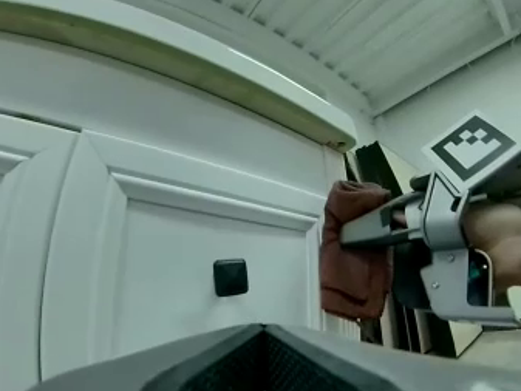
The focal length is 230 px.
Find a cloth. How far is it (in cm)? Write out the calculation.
Pixel: (351, 258)
Edge pixels: (320, 251), (387, 251)
Apparent span = 387 - 320 = 67 px
True span ≈ 7.0 cm
Distance = focal length × true span / apparent span = 230 × 7.0 / 67 = 24.0 cm
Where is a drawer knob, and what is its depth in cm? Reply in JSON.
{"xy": [231, 275], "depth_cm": 19.0}
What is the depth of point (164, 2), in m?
1.532
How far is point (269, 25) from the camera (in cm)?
195.4
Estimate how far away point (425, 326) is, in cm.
135.6
